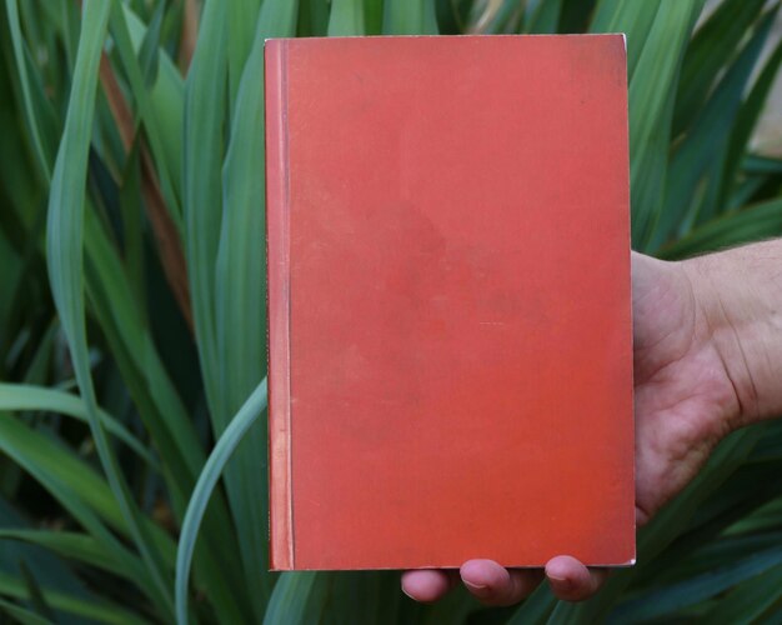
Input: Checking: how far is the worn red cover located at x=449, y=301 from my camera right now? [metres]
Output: Approximately 0.57 metres
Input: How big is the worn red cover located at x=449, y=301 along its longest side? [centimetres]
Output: Approximately 19 centimetres
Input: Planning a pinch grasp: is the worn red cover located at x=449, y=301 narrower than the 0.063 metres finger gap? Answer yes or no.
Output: No
